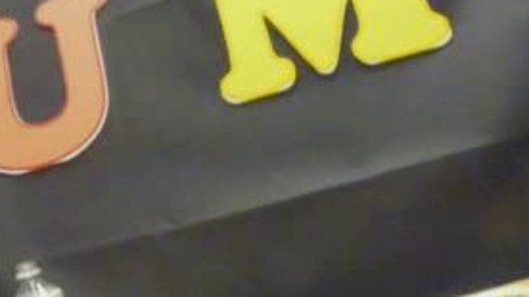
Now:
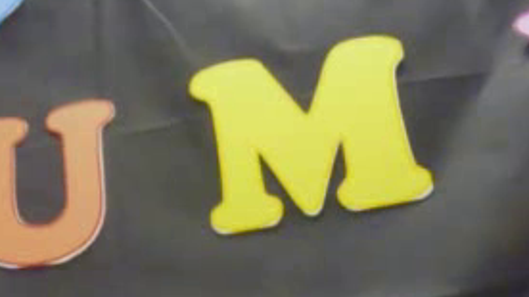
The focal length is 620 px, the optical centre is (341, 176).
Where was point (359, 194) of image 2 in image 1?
[375, 46]
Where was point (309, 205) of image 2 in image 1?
[323, 63]
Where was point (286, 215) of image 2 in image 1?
[300, 76]
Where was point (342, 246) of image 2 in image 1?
[363, 103]
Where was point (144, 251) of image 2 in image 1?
[154, 134]
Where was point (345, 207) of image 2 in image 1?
[362, 62]
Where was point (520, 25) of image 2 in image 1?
out of view
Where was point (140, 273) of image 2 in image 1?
[153, 157]
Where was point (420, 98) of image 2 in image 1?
out of view
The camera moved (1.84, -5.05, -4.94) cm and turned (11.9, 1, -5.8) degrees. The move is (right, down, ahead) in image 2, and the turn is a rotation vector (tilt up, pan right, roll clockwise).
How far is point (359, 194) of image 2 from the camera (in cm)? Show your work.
Same point in image 1: (375, 46)
Lens distortion: too large to triangulate
Depth ≈ 95.4 cm
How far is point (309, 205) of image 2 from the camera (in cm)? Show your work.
Same point in image 1: (323, 63)
Lens distortion: too large to triangulate
Depth ≈ 95.0 cm
